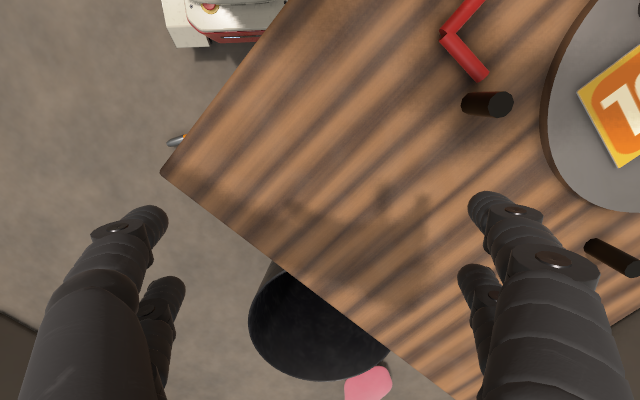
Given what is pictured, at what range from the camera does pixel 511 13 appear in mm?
264

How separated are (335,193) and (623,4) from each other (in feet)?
1.004

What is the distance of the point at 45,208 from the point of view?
1162 mm

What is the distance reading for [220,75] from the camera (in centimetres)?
99.7

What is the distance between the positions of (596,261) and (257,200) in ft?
1.377

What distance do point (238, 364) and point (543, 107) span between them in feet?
5.313

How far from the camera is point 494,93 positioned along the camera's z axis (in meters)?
0.243

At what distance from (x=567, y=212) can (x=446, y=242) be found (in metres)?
0.140

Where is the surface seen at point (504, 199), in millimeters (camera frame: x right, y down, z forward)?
(73, 0, 114)

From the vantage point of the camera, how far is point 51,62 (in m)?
0.980

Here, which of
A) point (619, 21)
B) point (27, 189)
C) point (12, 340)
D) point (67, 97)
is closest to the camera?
point (619, 21)

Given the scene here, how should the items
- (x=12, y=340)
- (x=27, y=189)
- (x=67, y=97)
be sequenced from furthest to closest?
(x=12, y=340) > (x=27, y=189) > (x=67, y=97)

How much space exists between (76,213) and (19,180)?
22.8cm

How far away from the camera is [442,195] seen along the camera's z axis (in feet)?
1.065

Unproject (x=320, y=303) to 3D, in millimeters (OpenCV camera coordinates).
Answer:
(2, 428, 1192)

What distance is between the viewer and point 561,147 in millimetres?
295

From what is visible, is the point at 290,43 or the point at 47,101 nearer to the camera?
the point at 290,43

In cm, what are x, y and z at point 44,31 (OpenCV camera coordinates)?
(-90.8, -55.5, 94.9)

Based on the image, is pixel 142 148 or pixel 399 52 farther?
pixel 142 148

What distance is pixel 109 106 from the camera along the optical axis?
103.0 cm

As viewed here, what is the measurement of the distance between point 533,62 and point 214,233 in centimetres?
116.2

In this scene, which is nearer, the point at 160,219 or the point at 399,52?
the point at 160,219

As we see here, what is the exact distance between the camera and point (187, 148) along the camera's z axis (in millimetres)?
305
